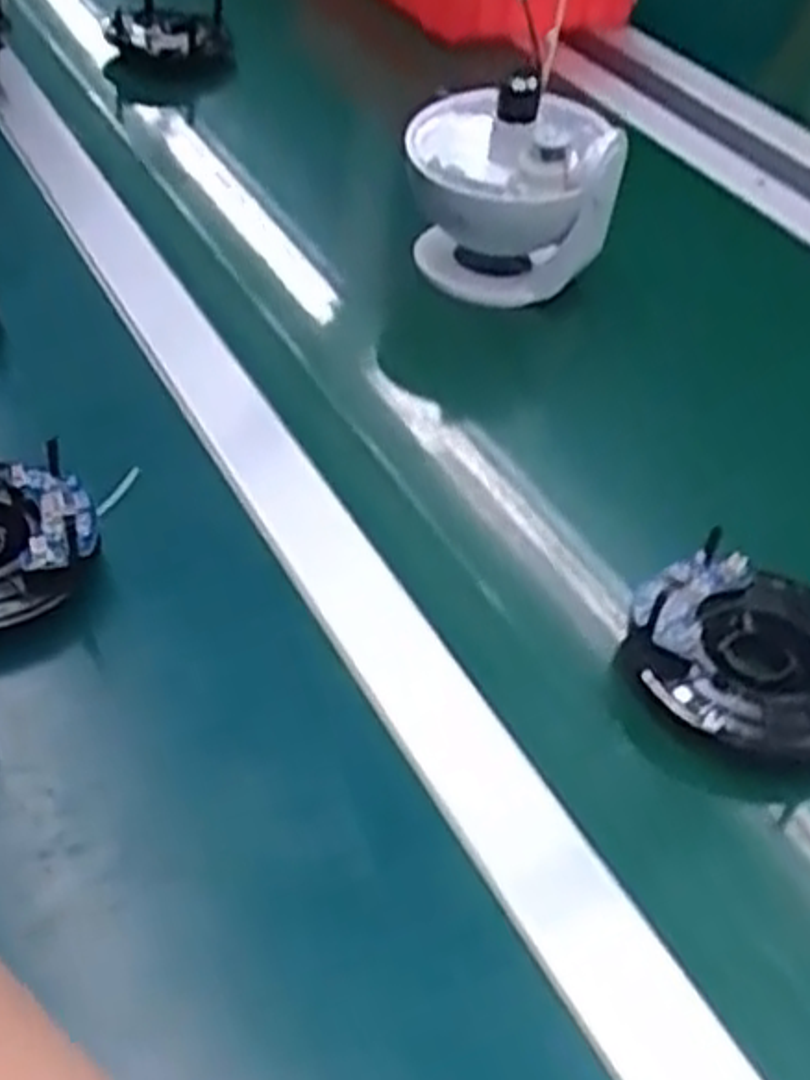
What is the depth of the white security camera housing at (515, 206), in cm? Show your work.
Edges: (519, 75), (519, 308)
Physical size ≈ 13.7 cm
Size in pixels = 308 - 75 = 233 px
Focal length ≈ 1200 px
Distance = focal length × physical size / size in pixels = 1200 × 13.7 / 233 = 70.6 cm
